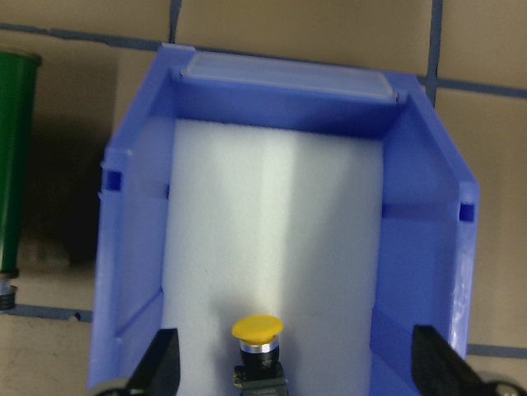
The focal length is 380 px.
- Operator check: the yellow-capped button at column 257, row 347 left or right of TCP? Answer in JSON.
- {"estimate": "left"}
- In the direction the gripper is pointing, how far off is the yellow-capped button at column 257, row 347, in cm? A rough figure will do. Answer in JSON.
- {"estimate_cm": 11}
- How much do I need to move up or down, in my own frame, to center the gripper on the yellow-capped button at column 257, row 347, in cm? A rough figure will do. Answer in JSON. Positive means down.
- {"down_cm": 6}
